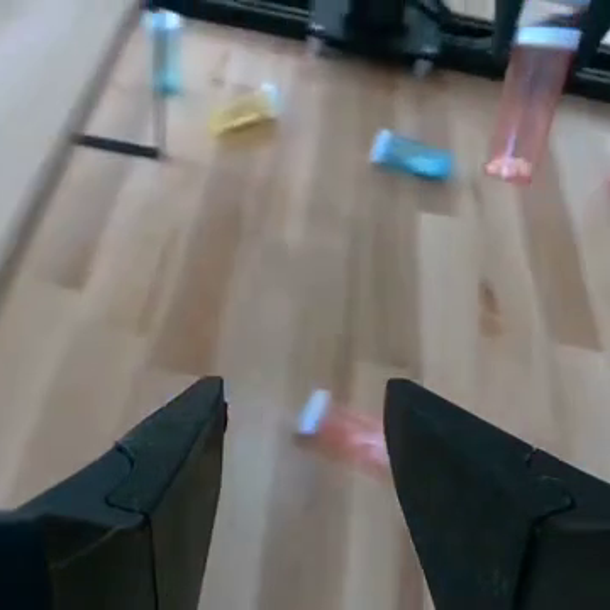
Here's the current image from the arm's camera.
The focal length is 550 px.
Please state the horizontal and vertical adjustment that aligns the gripper's axis with the bluish bottle at (405,155). Use a full sentence.
The in-plane displacement between the gripper axis and the bluish bottle at (405,155) amounts to 10.2 cm to the right and 2.2 cm up.
How far is it, along the gripper's heading, from the fingertips to the bluish bottle at (405,155)? Use a full sentence.
Looking down the gripper's axis, the fingertips are behind the bluish bottle at (405,155) by 36.3 cm.
